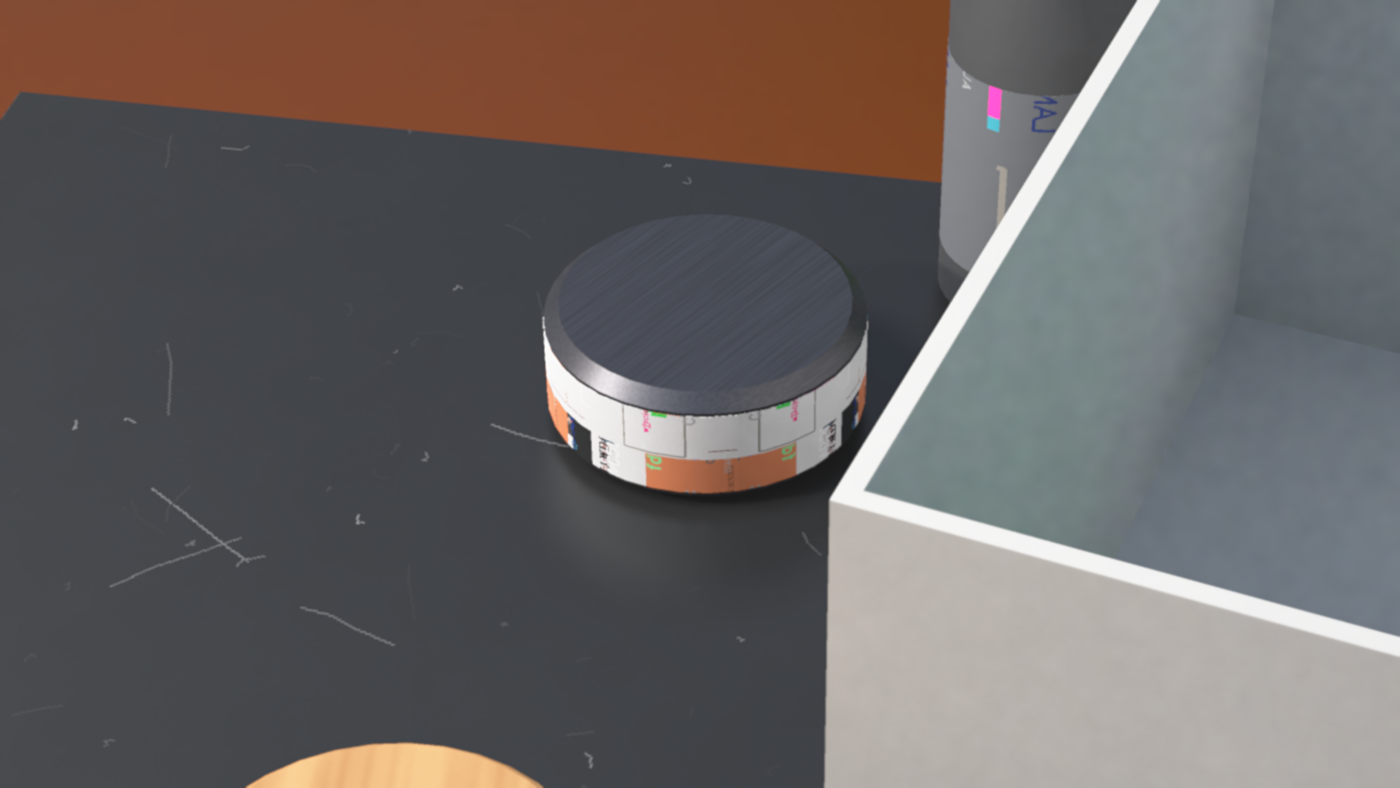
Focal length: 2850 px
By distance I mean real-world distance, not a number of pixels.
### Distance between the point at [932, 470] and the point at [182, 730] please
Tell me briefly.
Around 23.6 cm, point to point.

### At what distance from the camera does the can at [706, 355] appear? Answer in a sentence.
Its depth is about 72.6 cm.

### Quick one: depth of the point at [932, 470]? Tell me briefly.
Estimated at 51.9 cm.

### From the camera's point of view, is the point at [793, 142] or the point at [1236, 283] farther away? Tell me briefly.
The point at [793, 142], I'd say.

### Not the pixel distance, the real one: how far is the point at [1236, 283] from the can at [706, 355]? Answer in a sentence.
I'd say 15.6 cm.

